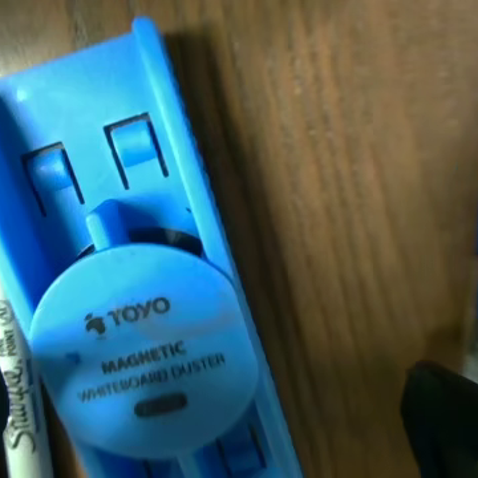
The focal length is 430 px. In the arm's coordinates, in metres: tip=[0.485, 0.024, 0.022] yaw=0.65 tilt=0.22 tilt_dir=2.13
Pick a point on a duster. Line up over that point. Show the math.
Duster: at (140, 331)
Spot straight below the gripper: (197, 384)
Gap right in the picture ~ -0.013 m
Gap up in the picture ~ 0.013 m
Picture right, in the arm's axes = (cos(yaw), sin(yaw)) = (cos(0.65), sin(0.65)) = (0.796, 0.605)
Picture up, in the arm's axes = (-sin(yaw), cos(yaw)) = (-0.605, 0.796)
Move = gap right * picture right + gap up * picture up = -0.013 * (0.796, 0.605) + 0.013 * (-0.605, 0.796) = (-0.018, 0.002) m
Goal = tip + move = (0.485, 0.024) + (-0.018, 0.002) = (0.467, 0.026) m
Length of the move = sqrt((-0.018)**2 + 0.002**2) = 0.018 m
Already lined up (within 0.02 m)? 0.018 < 0.02, so yes
